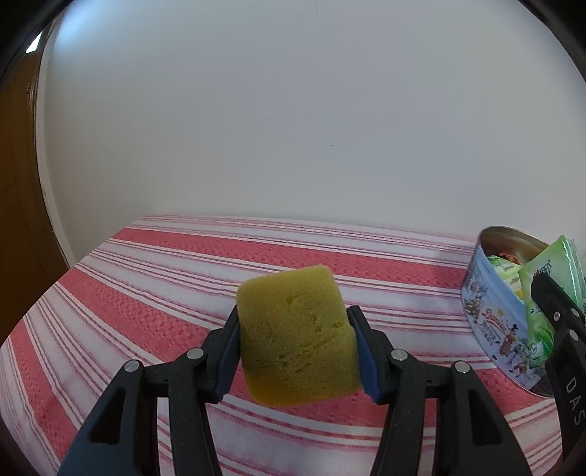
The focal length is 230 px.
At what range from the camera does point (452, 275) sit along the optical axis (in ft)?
0.750

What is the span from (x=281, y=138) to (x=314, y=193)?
98 mm

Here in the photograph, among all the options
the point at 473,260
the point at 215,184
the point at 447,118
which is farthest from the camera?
the point at 215,184

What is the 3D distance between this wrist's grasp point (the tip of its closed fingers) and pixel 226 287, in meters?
0.117

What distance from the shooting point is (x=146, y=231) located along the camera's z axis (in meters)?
0.344

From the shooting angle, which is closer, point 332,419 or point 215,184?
point 332,419

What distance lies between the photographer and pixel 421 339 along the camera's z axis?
159 mm

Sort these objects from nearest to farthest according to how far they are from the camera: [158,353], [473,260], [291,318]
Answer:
[291,318] → [158,353] → [473,260]

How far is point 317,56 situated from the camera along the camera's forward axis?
0.227 m

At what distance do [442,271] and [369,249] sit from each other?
10.3 cm

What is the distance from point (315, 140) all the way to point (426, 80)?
0.651 ft

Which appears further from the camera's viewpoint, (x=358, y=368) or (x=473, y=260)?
(x=473, y=260)

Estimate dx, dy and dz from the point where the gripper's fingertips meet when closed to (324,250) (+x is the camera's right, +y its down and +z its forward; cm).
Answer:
(3.9, -3.1, 15.5)

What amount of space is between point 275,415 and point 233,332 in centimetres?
7.6

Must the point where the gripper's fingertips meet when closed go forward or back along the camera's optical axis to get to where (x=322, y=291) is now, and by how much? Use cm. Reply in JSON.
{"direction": "back", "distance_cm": 2.7}

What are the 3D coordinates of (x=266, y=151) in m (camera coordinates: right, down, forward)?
(-0.040, -0.145, 0.317)

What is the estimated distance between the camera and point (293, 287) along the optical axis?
10.6 centimetres

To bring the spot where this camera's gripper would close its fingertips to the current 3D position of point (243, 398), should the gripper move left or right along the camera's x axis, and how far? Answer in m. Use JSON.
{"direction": "left", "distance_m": 0.034}

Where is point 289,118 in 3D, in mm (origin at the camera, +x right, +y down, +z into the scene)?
(-6, -184, 285)

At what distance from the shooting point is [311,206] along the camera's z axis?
0.351 metres

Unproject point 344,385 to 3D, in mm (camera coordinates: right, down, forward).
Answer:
(22, 59, 83)

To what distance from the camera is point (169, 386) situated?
55 mm

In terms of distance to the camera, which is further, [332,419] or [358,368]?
[332,419]

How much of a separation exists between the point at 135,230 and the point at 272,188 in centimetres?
27.4

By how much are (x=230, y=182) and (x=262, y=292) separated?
29.2 cm

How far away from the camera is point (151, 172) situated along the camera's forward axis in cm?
36.5

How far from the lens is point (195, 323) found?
0.595 feet
